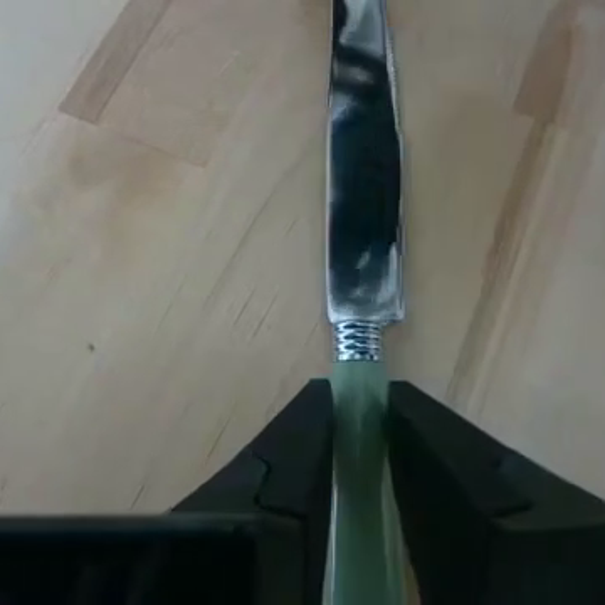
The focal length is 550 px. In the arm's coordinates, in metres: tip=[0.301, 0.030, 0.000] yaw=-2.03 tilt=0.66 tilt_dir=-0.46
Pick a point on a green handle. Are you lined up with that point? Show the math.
Green handle: pixel (358, 419)
Spot straight below the gripper: (361, 402)
Offset right in the image ~ 0.000 m
Offset up in the image ~ -0.004 m
Image right, in the arm's axes = (cos(yaw), sin(yaw)) = (cos(-2.03), sin(-2.03)) = (-0.443, -0.896)
Image up, in the arm's axes = (-sin(yaw), cos(yaw)) = (0.896, -0.443)
Move = offset right * image right + offset up * image up = 0.000 * (-0.443, -0.896) + (-0.004) * (0.896, -0.443) = (-0.004, 0.002) m
Target = tip + move = (0.301, 0.030) + (-0.004, 0.002) = (0.297, 0.032) m
Distance to move = sqrt((-0.004)**2 + 0.002**2) = 0.004 m
Lined up (within 0.02 m)? 0.004 < 0.02, so yes
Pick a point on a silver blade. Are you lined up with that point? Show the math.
Silver blade: pixel (367, 252)
Spot straight below the gripper: (361, 402)
Offset right in the image ~ 0.002 m
Offset up in the image ~ 0.031 m
Image right, in the arm's axes = (cos(yaw), sin(yaw)) = (cos(-2.03), sin(-2.03)) = (-0.443, -0.896)
Image up, in the arm's axes = (-sin(yaw), cos(yaw)) = (0.896, -0.443)
Move = offset right * image right + offset up * image up = 0.002 * (-0.443, -0.896) + 0.031 * (0.896, -0.443) = (0.027, -0.016) m
Target = tip + move = (0.301, 0.030) + (0.027, -0.016) = (0.328, 0.014) m
Distance to move = sqrt(0.027**2 + (-0.016)**2) = 0.031 m
Lined up (within 0.02 m)? 0.031 >= 0.02, so no
